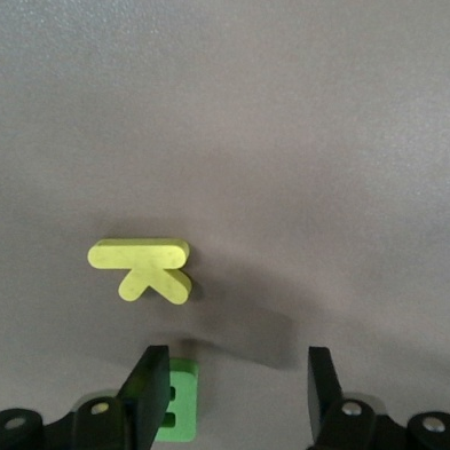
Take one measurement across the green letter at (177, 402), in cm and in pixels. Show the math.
Physical size ≈ 3.3 cm
Endpoints: (175, 442), (180, 359)
Apparent size = √((180 - 175)² + (442 - 359)²) = 83 px
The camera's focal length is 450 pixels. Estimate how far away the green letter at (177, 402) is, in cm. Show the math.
Distance from the camera = focal length × physical size / apparent size = 450 × 3.3 / 83 = 17.9 cm
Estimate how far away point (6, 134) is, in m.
0.147
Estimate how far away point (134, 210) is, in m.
0.155
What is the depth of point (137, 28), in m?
0.140
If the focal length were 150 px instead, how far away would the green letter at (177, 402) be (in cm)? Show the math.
Distance from the camera = focal length × physical size / apparent size = 150 × 3.3 / 83 = 6.0 cm
